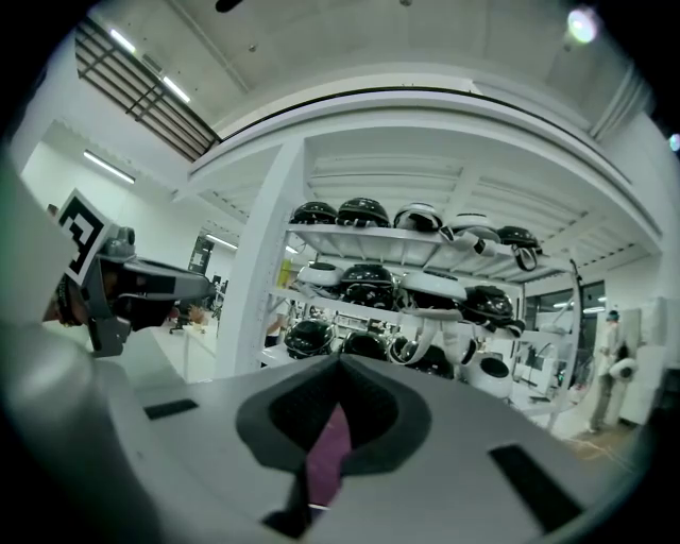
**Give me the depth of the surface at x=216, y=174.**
5.2 feet

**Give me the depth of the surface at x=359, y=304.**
2.6 feet

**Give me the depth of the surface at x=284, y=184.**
3.2 feet

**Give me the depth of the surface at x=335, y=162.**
5.2 feet

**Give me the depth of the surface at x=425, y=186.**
5.2 feet

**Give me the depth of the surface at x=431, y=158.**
4.1 feet

